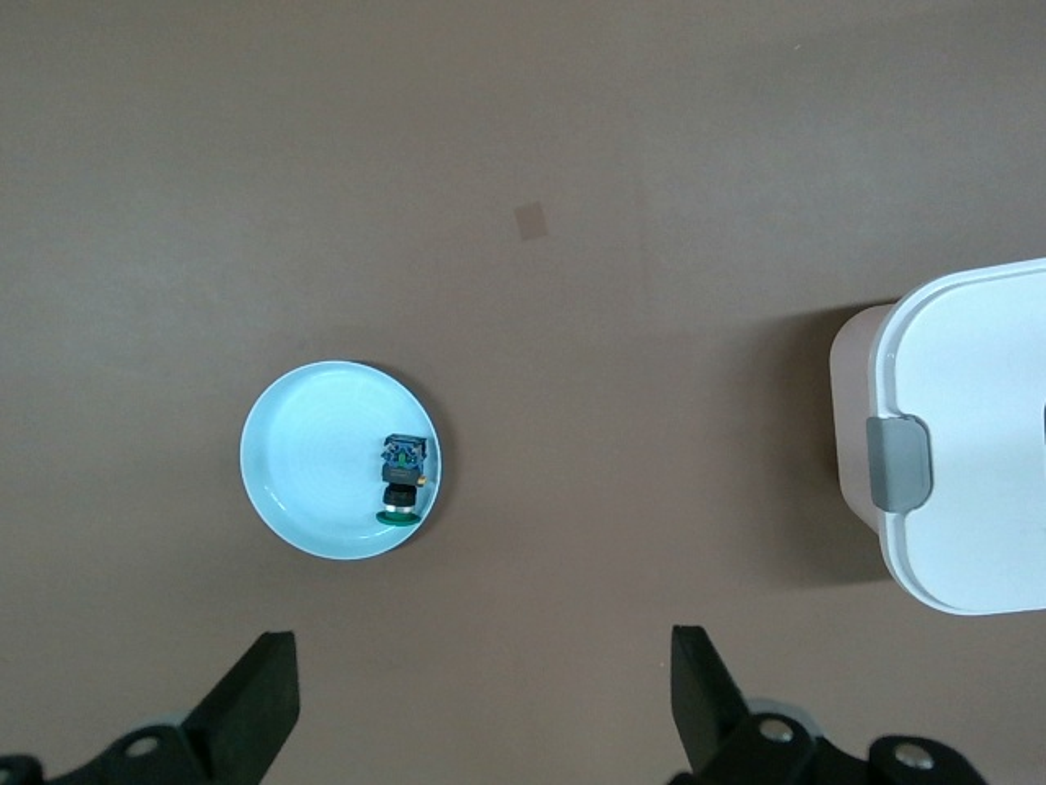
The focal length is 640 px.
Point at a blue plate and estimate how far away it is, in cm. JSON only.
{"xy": [319, 475], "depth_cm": 59.0}
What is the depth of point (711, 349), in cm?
56.4
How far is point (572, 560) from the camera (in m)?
0.595
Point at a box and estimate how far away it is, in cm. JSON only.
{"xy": [965, 444], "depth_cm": 41.1}
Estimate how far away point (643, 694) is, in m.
0.610
